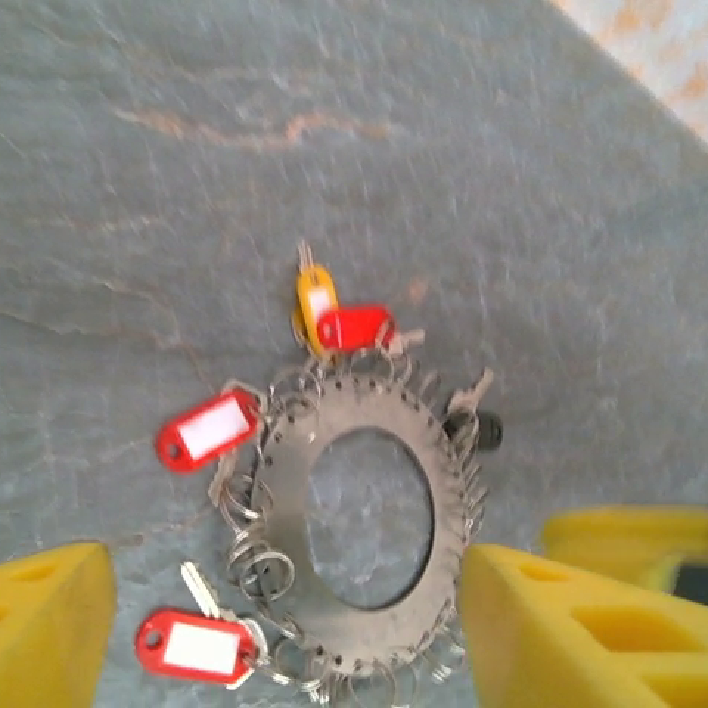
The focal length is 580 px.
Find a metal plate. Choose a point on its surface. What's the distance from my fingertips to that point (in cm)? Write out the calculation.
Where the fingertips would meet: pixel (284, 570), depth ≈ 9.4 cm
Metal plate: pixel (362, 637), depth ≈ 26.6 cm
Ahead = object depth − fingertip depth = 26.6 − 9.4 = 17.2 cm
Right of the fingertips ≈ 3.8 cm
Down from the fingertips ≈ 9.6 cm
Distance = √(ahead² + right² + down²) = √(17.2² + 3.8² + 9.6²) = 20.1 cm
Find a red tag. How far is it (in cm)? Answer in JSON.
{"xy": [185, 645], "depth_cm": 21.8}
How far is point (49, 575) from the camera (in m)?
0.078
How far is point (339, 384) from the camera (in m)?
0.290
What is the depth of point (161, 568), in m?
0.222
